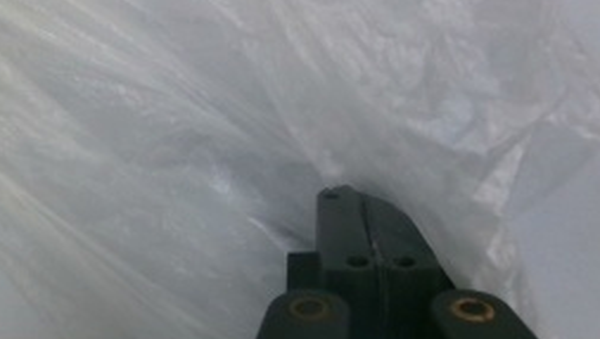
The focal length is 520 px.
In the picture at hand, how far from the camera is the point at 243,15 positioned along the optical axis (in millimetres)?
104

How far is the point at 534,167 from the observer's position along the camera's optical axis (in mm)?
107

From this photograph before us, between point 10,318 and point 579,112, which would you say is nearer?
point 10,318

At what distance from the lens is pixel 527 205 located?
0.106 meters

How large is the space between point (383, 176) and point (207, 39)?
0.046 meters

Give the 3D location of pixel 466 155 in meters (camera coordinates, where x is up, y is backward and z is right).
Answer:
(0.003, -0.109, 0.035)

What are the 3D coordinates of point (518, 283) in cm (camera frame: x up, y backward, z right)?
(-2.5, -11.0, 4.8)

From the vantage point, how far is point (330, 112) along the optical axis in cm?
10.9

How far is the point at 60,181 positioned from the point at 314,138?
4.9 cm

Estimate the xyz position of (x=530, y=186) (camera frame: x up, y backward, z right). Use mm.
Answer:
(-4, -106, 48)

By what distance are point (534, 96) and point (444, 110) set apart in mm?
20

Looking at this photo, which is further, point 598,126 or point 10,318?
point 598,126

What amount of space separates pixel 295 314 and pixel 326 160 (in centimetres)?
4.5

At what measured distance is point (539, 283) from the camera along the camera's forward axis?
118 millimetres

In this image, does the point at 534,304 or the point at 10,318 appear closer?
the point at 10,318

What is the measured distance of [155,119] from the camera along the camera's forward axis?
98 mm

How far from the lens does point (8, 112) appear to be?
9.4 centimetres

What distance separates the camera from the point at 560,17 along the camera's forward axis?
0.433 feet

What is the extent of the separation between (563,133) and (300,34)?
0.197 ft

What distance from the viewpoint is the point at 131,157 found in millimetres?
96

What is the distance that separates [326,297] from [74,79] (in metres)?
0.061
